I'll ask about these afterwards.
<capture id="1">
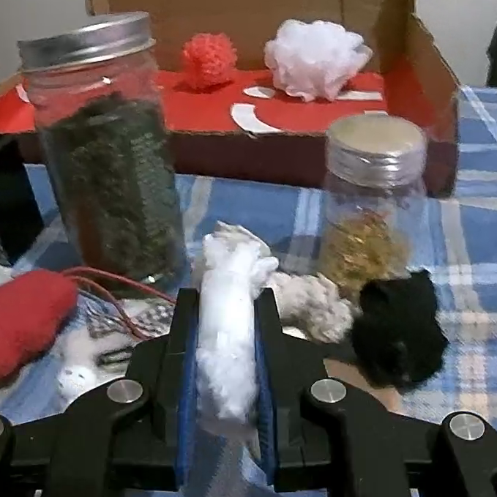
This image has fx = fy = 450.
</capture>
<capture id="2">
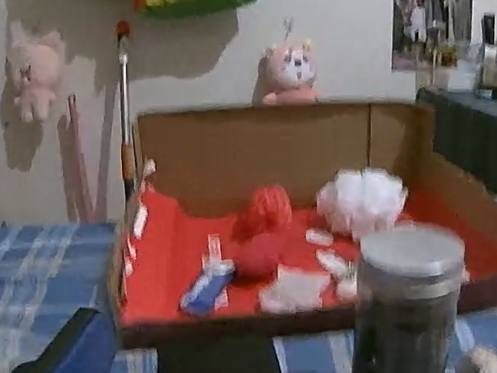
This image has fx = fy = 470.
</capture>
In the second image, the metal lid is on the right.
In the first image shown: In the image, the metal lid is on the left.
